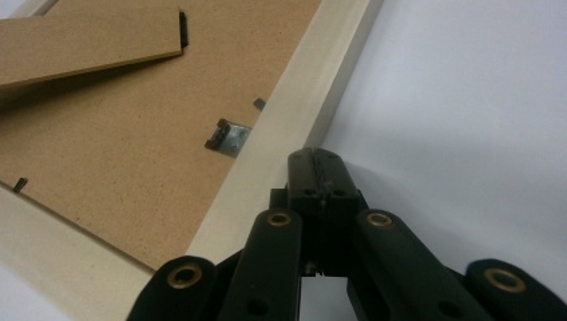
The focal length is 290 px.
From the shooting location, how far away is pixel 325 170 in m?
0.085

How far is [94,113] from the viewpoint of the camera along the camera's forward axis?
183 mm

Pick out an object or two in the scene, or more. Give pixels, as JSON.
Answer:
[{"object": "small metal hanger clip", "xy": [228, 137]}]

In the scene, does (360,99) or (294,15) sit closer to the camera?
(360,99)

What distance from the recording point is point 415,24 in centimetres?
15.3

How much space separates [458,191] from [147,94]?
0.174m

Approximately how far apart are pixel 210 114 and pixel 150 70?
63 millimetres

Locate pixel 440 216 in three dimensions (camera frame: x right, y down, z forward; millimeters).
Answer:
(59, 21, 109)

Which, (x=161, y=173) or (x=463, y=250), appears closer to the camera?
(x=463, y=250)

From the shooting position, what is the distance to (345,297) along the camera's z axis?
0.333 feet

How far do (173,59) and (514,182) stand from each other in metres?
0.191

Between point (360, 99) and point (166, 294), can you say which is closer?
point (166, 294)

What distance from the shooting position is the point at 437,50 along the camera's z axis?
14.3cm

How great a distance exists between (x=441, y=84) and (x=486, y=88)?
0.018m

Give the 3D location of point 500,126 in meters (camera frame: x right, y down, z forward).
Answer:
(0.090, -0.014, 0.119)

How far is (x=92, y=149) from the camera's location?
16.8 centimetres

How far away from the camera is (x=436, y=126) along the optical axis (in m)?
0.125

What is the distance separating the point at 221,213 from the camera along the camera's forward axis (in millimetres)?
108
